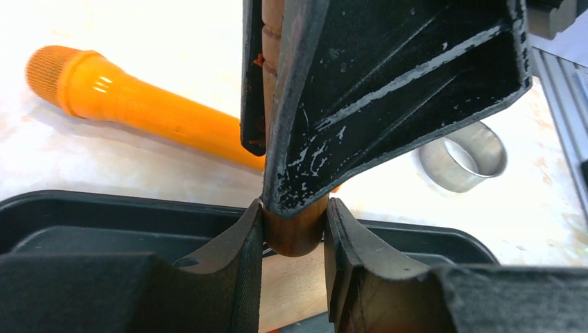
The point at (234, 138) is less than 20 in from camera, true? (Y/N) Y
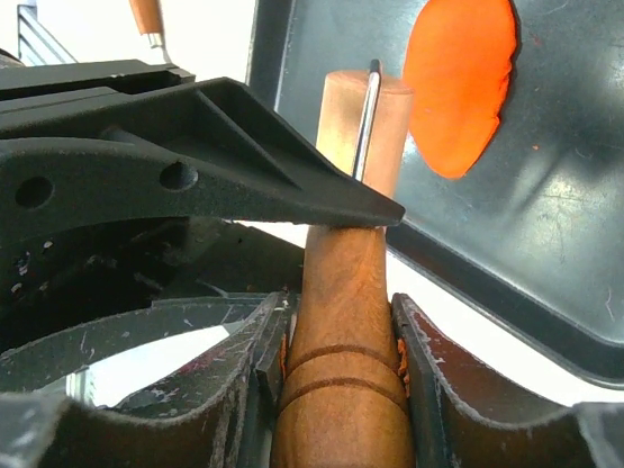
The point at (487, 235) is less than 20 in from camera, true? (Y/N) Y
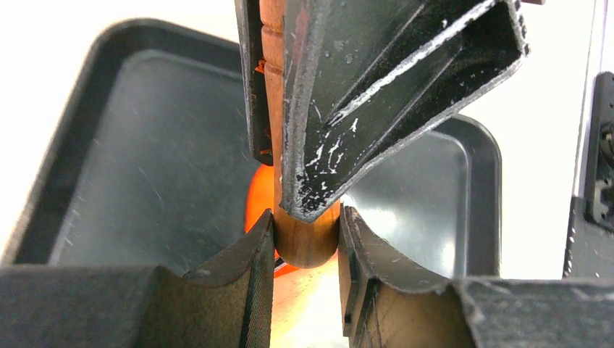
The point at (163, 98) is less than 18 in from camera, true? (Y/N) Y
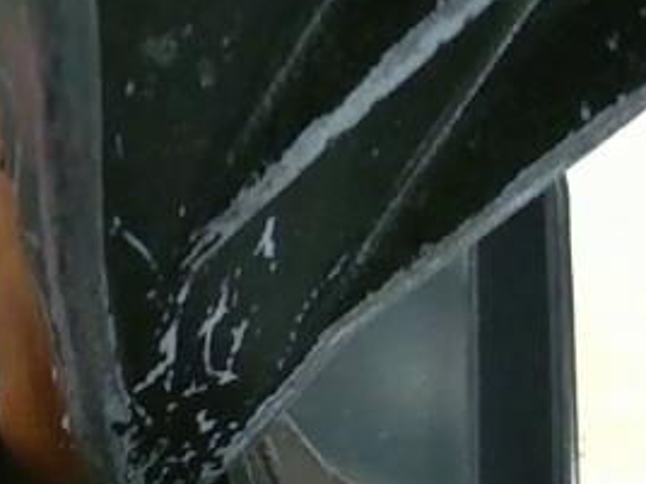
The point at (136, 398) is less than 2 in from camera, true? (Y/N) N
